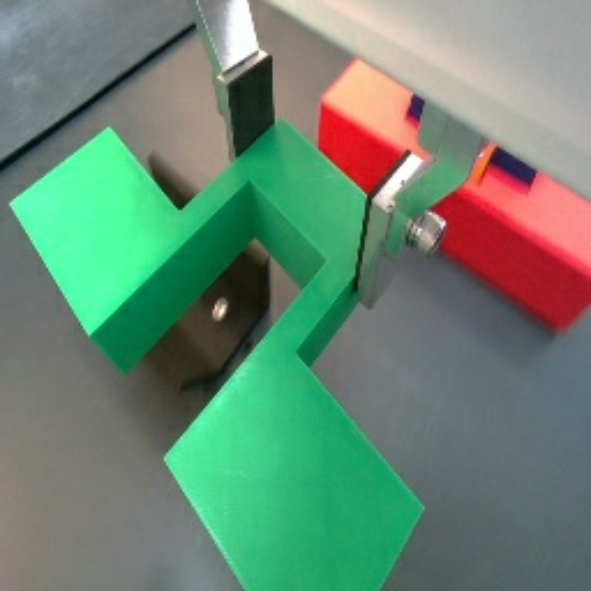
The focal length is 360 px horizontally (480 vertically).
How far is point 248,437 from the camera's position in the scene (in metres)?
0.118

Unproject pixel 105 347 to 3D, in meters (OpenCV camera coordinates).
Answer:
(-0.072, 0.015, 0.140)

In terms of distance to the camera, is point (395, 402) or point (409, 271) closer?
point (395, 402)

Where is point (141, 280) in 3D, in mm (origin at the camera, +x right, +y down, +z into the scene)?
(-57, -4, 140)

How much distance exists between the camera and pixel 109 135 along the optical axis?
6.61 inches

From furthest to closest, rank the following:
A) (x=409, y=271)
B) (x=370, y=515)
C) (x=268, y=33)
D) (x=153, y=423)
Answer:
1. (x=268, y=33)
2. (x=409, y=271)
3. (x=153, y=423)
4. (x=370, y=515)

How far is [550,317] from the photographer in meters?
0.272

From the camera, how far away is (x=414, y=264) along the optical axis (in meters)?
0.303

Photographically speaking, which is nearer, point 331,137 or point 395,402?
point 395,402

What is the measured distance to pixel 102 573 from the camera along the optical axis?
207 millimetres

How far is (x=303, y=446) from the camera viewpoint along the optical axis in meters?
0.117

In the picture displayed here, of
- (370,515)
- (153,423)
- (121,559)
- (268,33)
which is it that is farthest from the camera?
(268,33)

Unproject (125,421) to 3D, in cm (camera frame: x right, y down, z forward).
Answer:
(-11.1, 6.4, 24.3)

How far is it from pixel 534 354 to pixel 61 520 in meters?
0.337

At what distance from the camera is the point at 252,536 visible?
107 millimetres

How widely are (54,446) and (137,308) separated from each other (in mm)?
150

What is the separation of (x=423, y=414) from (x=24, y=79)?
1.372 feet

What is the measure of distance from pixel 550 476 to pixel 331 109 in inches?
10.12

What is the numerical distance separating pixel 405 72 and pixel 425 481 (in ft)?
0.705

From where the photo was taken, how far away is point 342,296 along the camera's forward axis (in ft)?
0.467

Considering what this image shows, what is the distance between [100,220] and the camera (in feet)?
0.493

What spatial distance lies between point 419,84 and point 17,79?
0.409m

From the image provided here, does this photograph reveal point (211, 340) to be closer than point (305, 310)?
No
